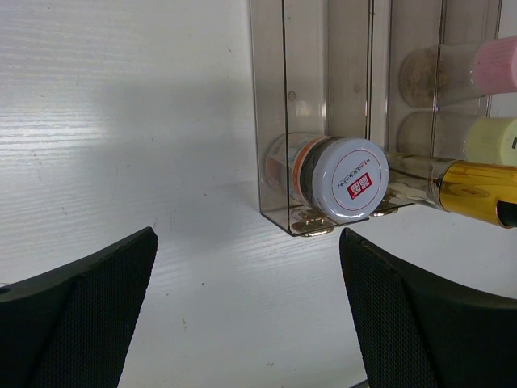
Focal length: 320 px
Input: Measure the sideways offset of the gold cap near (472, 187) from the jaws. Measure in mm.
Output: 156 millimetres to the right, approximately.
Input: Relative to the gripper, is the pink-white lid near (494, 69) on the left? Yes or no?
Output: no
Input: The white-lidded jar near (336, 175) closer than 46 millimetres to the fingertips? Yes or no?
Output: no
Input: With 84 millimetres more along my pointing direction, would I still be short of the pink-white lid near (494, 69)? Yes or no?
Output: yes
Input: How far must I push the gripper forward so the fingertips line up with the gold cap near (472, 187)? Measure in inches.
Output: Around 2.5 inches to go.
